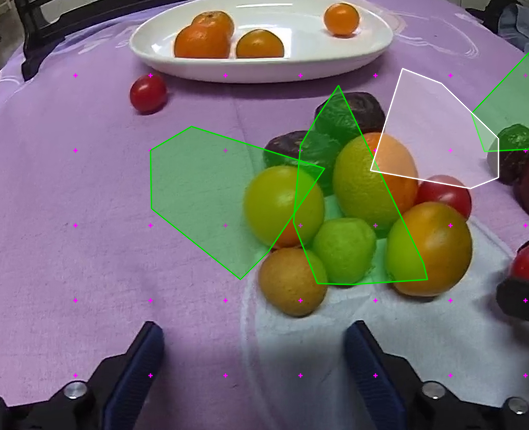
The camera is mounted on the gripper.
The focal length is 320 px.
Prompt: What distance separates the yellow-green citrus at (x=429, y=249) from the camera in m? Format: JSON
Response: {"answer_m": 0.11}

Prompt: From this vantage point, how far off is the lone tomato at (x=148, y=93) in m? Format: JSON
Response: {"answer_m": 0.21}

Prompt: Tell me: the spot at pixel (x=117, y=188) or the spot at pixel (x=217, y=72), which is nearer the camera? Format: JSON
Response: {"answer": "spot at pixel (x=117, y=188)"}

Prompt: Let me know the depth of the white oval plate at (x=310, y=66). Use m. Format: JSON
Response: {"answer_m": 0.20}

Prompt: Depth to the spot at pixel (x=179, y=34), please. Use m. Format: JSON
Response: {"answer_m": 0.22}

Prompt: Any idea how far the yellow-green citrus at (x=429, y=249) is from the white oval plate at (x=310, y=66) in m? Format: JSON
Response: {"answer_m": 0.15}

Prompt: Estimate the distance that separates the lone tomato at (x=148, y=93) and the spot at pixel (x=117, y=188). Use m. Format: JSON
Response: {"answer_m": 0.09}

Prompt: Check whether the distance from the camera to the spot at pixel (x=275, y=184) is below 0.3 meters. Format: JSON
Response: {"answer": true}

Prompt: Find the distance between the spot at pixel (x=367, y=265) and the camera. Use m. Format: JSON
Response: {"answer_m": 0.12}

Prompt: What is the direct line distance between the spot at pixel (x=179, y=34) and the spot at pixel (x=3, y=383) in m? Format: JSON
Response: {"answer_m": 0.26}

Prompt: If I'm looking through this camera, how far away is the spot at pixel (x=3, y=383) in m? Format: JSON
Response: {"answer_m": 0.10}

